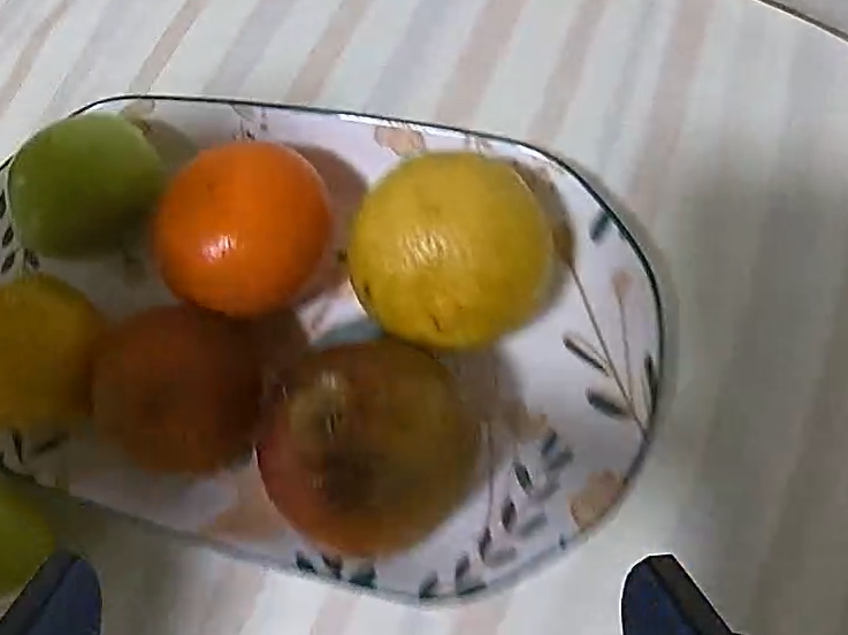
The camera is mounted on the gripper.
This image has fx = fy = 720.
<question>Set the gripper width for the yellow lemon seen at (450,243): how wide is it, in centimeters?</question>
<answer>5.8</answer>
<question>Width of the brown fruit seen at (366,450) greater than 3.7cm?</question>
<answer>yes</answer>
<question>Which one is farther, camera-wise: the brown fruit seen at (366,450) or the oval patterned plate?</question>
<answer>oval patterned plate</answer>
